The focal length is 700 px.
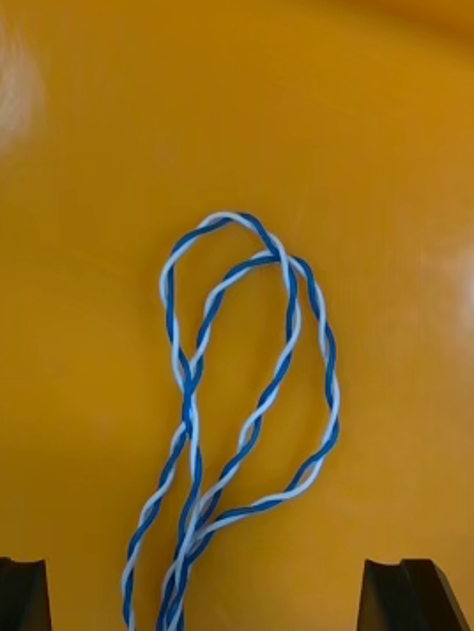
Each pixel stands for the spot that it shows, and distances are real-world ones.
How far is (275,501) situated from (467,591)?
4.2 cm

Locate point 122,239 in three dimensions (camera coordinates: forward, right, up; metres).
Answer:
(0.131, -0.022, 0.014)

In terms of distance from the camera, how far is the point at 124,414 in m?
0.14

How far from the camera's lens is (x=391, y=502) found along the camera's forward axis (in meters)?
0.14

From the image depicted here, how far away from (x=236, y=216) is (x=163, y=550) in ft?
0.21

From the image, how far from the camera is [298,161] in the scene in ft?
0.43

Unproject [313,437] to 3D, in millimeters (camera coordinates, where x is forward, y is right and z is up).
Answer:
(137, 15, -23)

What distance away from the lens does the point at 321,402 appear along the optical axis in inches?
5.35

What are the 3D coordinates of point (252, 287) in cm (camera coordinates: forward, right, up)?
(13.3, 0.3, 0.6)

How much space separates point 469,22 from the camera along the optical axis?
12.5 cm

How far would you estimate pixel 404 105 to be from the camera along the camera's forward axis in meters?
0.13

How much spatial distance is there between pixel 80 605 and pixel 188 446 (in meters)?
0.04

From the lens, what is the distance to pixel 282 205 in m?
0.13

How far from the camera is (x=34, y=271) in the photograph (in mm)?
131

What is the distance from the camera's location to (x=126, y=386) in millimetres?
134

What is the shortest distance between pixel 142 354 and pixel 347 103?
2.42 inches

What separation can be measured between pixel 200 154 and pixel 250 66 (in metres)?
0.02

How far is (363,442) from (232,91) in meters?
0.07
